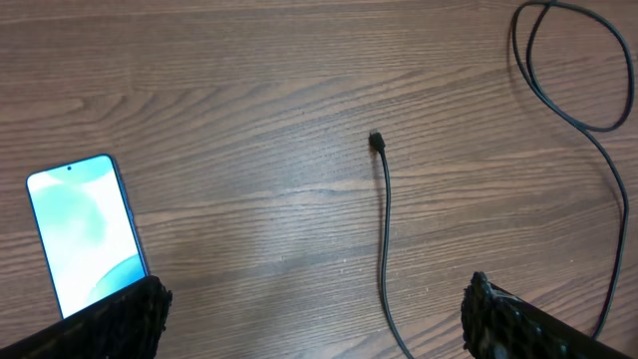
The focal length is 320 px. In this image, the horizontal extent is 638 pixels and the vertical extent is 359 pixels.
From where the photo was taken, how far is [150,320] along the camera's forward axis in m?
0.09

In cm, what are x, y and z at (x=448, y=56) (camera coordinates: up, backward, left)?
(15.7, -40.9, -16.3)

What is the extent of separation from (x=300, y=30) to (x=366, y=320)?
1.085 ft

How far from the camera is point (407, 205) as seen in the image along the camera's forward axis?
365 mm

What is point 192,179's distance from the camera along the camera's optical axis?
326 mm

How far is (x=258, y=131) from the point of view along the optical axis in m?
0.35

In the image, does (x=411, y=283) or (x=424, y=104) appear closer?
(x=411, y=283)

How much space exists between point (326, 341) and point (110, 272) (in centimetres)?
21.4

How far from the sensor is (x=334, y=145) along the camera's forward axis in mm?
360

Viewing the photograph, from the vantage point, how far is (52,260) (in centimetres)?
28.3

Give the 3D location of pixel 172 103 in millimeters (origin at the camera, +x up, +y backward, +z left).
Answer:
(80, -335, 152)

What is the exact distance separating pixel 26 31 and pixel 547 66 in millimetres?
614

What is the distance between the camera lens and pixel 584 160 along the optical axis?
1.388 feet

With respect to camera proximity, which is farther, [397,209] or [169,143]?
[397,209]

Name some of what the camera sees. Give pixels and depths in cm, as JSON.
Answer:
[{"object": "light blue screen", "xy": [86, 234], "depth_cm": 29.1}]

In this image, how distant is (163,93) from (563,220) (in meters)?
0.49

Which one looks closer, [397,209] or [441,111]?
[397,209]

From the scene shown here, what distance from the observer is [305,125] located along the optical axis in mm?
358
